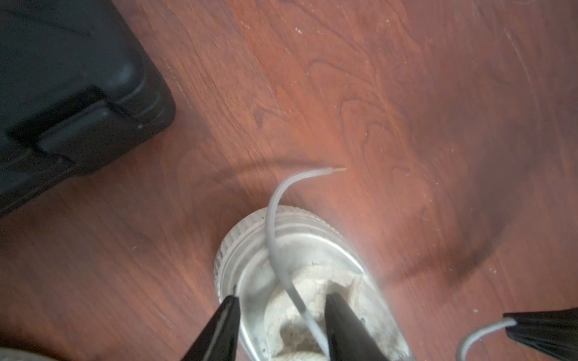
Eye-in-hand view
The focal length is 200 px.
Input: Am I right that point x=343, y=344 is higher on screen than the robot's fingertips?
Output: no
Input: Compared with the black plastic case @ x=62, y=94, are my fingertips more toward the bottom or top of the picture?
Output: bottom
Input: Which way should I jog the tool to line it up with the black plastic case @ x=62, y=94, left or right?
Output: left
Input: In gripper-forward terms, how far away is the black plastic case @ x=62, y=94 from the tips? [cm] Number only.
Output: 2.2
